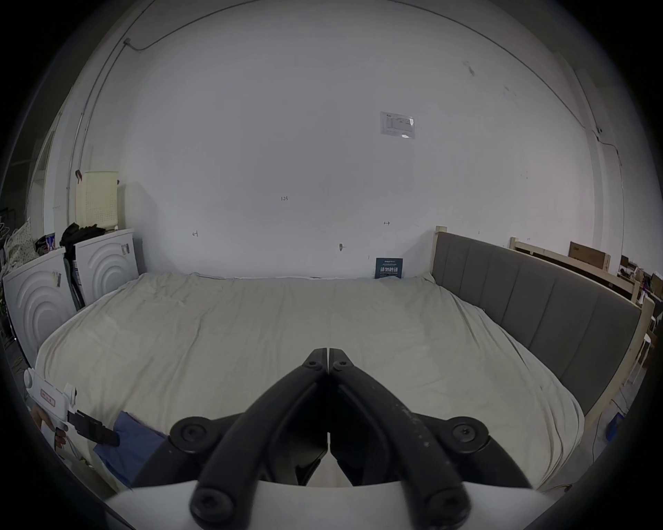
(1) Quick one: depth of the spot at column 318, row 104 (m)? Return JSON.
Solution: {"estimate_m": 0.931}
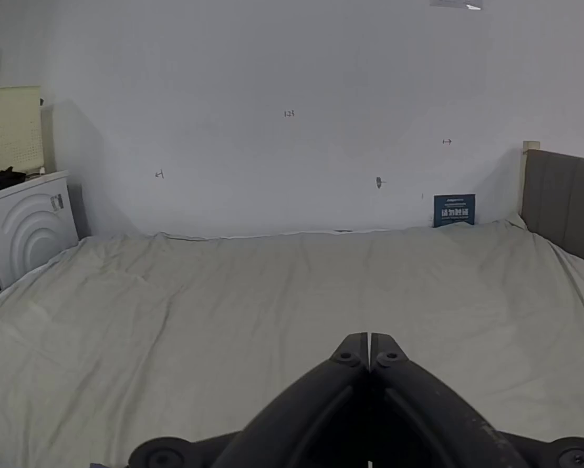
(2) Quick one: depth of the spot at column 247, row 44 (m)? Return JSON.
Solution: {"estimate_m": 1.048}
